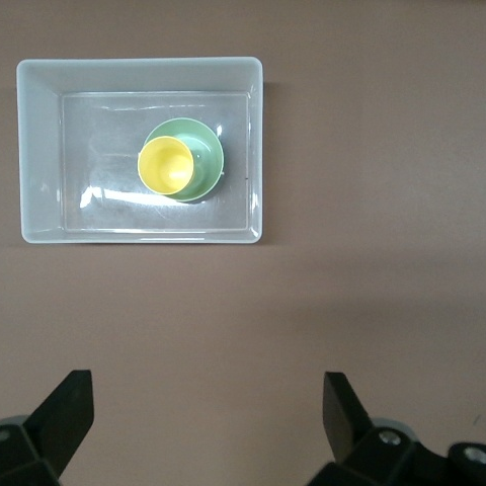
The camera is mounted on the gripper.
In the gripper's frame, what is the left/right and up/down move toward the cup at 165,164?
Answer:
You'd move 8.4 centimetres left and 14.3 centimetres up.
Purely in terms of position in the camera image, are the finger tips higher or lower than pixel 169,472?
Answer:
The finger tips are higher in the camera image.
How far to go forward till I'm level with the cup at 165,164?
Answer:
It's 39.4 centimetres.
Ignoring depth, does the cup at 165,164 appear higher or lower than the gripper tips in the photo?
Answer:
In the photo, the cup at 165,164 appears higher than the gripper tips.
